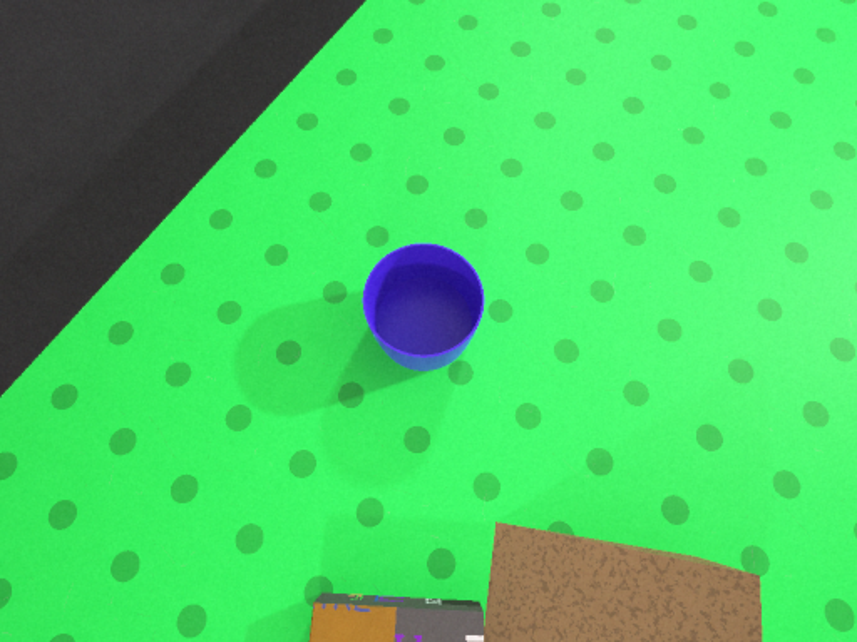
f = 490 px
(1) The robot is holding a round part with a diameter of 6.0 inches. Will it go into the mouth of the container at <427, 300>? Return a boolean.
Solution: false
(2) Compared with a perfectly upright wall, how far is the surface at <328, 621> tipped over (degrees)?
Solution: 90°
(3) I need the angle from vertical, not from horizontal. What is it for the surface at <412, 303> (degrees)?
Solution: 90°
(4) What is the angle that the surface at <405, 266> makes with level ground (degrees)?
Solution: 87°
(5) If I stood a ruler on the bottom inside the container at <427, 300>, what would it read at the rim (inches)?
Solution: 1.8 inches
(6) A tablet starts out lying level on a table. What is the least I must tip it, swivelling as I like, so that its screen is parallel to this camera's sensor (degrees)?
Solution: 17°
